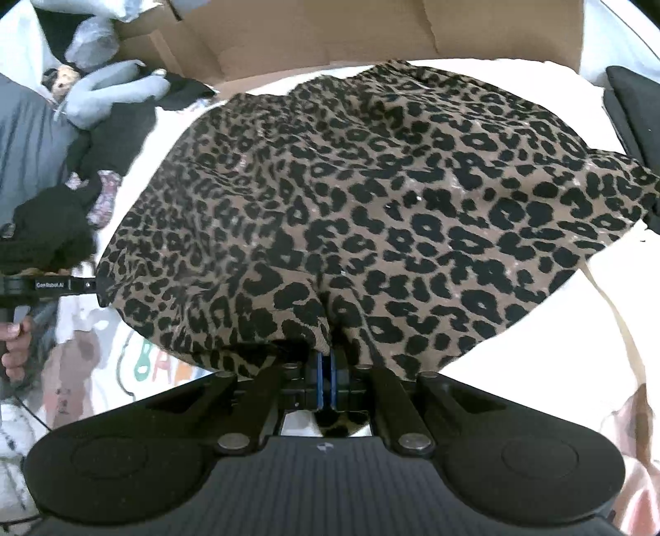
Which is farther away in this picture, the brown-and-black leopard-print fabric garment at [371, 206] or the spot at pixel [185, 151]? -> The spot at pixel [185, 151].
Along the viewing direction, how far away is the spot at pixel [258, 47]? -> 483 mm.
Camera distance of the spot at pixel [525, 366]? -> 150 mm.
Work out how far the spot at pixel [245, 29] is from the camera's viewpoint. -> 444 mm.
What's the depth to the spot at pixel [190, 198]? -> 298 mm.
